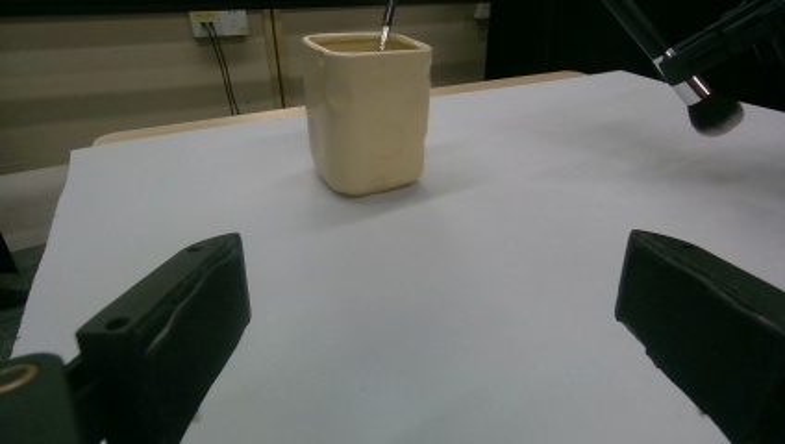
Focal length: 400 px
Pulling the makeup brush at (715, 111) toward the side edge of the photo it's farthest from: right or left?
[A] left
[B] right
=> A
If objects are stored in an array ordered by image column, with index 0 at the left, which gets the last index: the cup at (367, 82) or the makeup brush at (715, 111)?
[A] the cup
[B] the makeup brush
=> B
